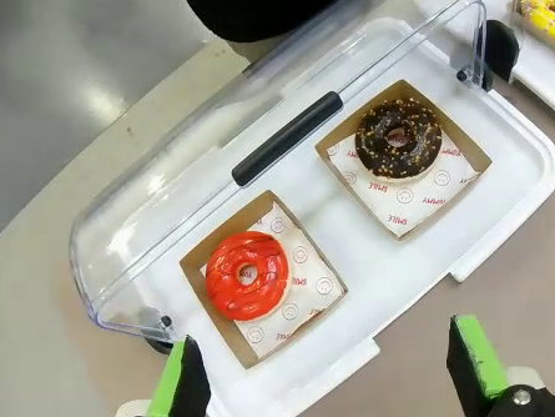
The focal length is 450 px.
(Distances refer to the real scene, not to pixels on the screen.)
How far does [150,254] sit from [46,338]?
1.54 metres

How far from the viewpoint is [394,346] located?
16.71 inches

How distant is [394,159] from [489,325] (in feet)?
0.63

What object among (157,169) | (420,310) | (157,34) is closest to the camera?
(157,169)

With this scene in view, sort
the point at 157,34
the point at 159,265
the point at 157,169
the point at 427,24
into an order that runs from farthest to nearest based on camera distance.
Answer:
the point at 157,34 > the point at 159,265 > the point at 157,169 > the point at 427,24

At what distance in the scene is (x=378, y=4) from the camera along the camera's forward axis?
0.36 meters

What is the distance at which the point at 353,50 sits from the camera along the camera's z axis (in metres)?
0.34

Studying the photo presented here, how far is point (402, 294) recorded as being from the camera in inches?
16.96

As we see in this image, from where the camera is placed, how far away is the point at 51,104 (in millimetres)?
2010

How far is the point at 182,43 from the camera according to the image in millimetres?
1878

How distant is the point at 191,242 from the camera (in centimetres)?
51.3

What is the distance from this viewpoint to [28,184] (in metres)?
1.88

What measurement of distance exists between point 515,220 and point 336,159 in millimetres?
202

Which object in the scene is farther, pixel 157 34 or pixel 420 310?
pixel 157 34

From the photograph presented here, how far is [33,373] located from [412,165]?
1698mm

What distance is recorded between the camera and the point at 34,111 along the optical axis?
6.680 feet

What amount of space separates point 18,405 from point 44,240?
699 mm

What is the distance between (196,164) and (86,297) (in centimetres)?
14.0

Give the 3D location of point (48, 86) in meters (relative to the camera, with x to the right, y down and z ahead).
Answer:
(-1.182, -0.621, 2.073)

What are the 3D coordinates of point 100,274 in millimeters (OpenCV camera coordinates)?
(-140, 52, 339)

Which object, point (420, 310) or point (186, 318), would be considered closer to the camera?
point (420, 310)

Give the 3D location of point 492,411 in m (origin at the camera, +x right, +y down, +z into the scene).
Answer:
(0.049, 0.046, 0.088)

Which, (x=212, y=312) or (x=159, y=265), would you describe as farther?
(x=159, y=265)
